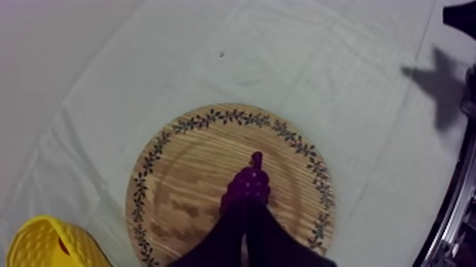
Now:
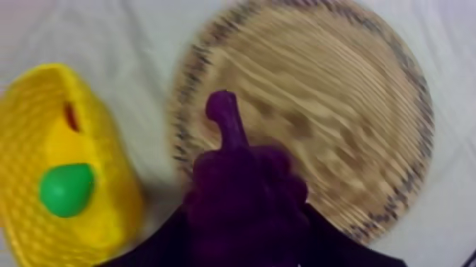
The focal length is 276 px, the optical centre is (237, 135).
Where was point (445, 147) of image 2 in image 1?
[349, 190]
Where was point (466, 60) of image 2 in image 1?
[352, 107]
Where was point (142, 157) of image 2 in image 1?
[122, 264]
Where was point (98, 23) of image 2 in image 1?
[64, 170]
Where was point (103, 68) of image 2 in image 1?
[77, 205]
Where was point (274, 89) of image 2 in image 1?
[195, 195]
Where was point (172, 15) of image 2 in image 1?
[113, 156]
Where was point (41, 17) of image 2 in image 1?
[19, 167]
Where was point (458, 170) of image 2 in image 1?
[369, 203]
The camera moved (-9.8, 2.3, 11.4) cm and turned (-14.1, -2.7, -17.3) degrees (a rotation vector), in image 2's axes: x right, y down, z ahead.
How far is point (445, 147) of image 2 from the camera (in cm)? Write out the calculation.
In image 1: (349, 190)
Lens distortion: too large to triangulate
Depth by eye: about 27.7 cm
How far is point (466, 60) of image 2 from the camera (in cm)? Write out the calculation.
In image 1: (352, 107)
Lens distortion: too large to triangulate
Depth by eye: about 27.5 cm
